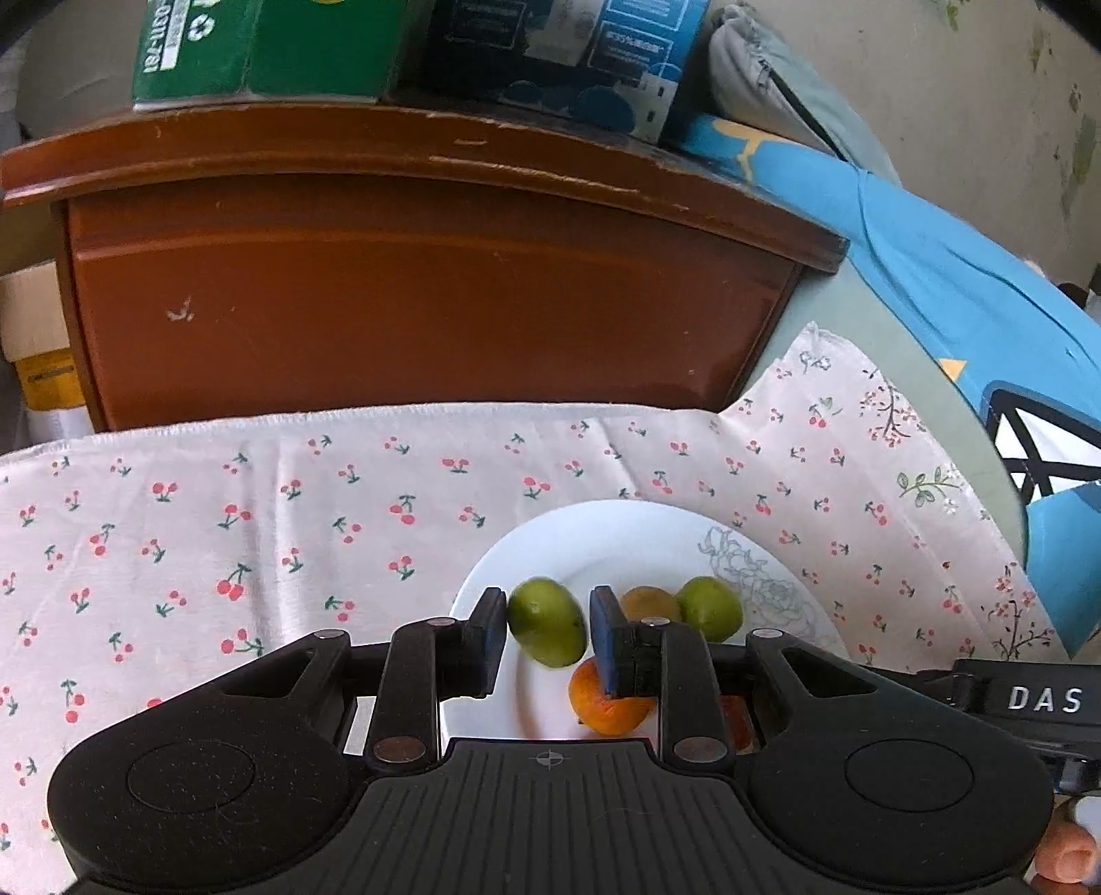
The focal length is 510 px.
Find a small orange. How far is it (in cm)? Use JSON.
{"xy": [610, 716], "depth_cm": 16.7}
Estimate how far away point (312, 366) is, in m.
0.24
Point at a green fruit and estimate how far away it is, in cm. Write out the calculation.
Position in the image: (544, 613)
Opposite edges: (521, 584), (574, 663)
Span in the image = sqrt((574 - 521)^2 + (663 - 584)^2) = 95 px
Actual span ≈ 2.9 cm
Depth = focal length * actual span / span in the image = 510 * 2.9 / 95 = 15.6 cm
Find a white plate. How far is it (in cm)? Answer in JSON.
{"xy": [621, 545], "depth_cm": 24.9}
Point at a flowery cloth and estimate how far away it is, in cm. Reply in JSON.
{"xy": [162, 557], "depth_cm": 17.7}
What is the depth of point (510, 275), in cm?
24.8
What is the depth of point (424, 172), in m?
0.18
